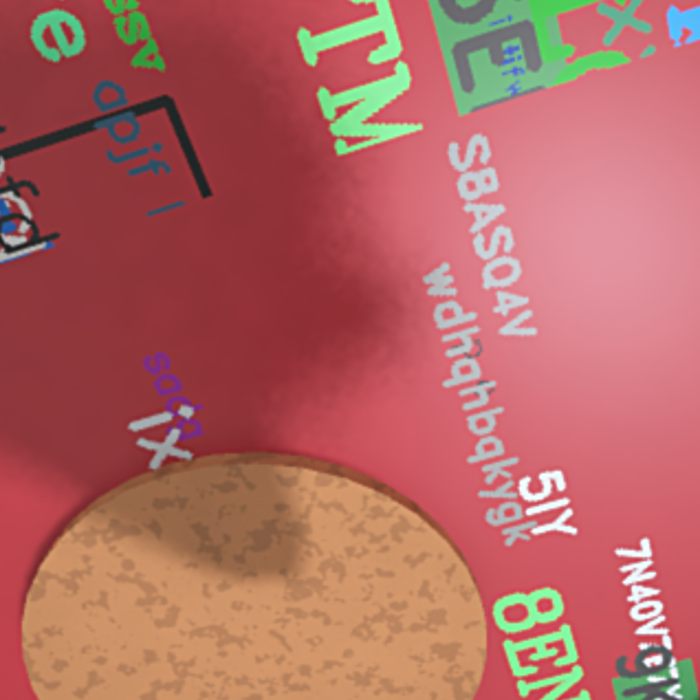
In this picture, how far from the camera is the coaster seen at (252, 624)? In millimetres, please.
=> 174 mm.
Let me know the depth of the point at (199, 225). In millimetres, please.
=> 141 mm.
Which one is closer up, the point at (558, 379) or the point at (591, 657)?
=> The point at (558, 379).
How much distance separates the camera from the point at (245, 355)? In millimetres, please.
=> 152 mm.
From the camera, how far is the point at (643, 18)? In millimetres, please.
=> 126 mm.
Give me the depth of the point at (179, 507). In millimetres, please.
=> 161 mm.
